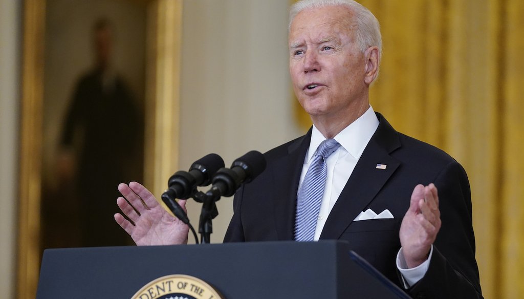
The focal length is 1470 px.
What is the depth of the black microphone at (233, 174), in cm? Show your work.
Edges: (207, 197), (262, 154)
True size across the view ≈ 19.4 cm
Size in pixels = √((262 − 207)² + (197 − 154)²) = 70 px
Distance = focal length × true size ÷ size in pixels = 1470 × 19.4 ÷ 70 = 407.4 cm
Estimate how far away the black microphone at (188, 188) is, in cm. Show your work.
Edges: (215, 153), (175, 216)
True size across the view ≈ 21.0 cm
Size in pixels = √((215 − 175)² + (216 − 153)²) = 75 px
Distance = focal length × true size ÷ size in pixels = 1470 × 21.0 ÷ 75 = 411.6 cm
